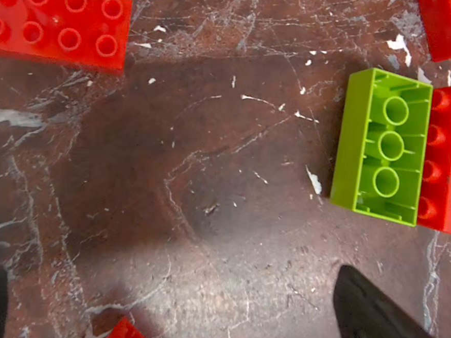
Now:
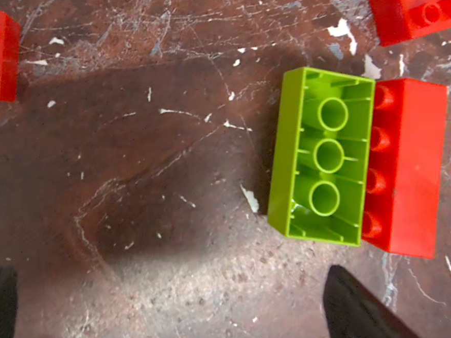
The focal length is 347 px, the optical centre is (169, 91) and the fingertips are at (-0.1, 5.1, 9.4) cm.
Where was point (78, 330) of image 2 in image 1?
[161, 279]
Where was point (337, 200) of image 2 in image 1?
[397, 185]
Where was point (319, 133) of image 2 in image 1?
[382, 127]
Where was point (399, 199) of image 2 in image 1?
out of view
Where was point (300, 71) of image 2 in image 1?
[369, 72]
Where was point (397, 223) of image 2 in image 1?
[450, 208]
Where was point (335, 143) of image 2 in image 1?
[397, 136]
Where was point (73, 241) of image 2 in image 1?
[162, 200]
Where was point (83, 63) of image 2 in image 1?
[180, 49]
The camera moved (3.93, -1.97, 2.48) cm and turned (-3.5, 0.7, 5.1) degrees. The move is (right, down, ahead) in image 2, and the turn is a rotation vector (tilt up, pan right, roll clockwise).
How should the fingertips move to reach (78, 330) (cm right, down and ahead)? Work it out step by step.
In image 1: (161, 279)
Lens distortion: small
Without the rotation = (161, 279) rotated by (3.5, -0.7, -5.1) degrees = (172, 253)
Disparity in x = 172 - 78 = 94 px
Pixels from centre = 172 - 169 = 3 px
Depth = (focal length * move right - pixels from centre * move ahead) / disparity = (347 * 3.93 - 3 * 2.48) / 94 = (1363.71 - 7.44) / 94 = 1356.27 / 94 = 14.4 cm
Right of the camera ~ -3.8 cm
Down from the camera ~ 9.3 cm
From the fingertips = (right, down, depth) - fingertips = (-3.8, 9.3, 14.4) - (-0.1, 5.1, 9.4) = (-3.7, 4.2, 5.0) cm
Between the fingers? no
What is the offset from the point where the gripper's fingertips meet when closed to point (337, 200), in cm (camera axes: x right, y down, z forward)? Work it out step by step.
In image 1: (397, 185)
Lens distortion: small
Without the rotation = (397, 185) rotated by (3.5, -0.7, -5.1) degrees = (394, 142)
Disparity in y = 142 - 200 = -58 px
Pixels from centre = 142 - 91 = 51 px
Depth = (focal length * move down - pixels from centre * move ahead) / disparity = (347 * (-1.97) - 51 * 2.48) / (-58) = (-683.59 - 126.48) / (-58) = -810.07 / (-58) = 14.0 cm
Right of the camera ~ 6.8 cm
Down from the camera ~ 4.1 cm
From the fingertips = (right, down, depth) - fingertips = (6.8, 4.1, 14.0) - (-0.1, 5.1, 9.4) = (6.9, -1.0, 4.6) cm
Between the fingers? no
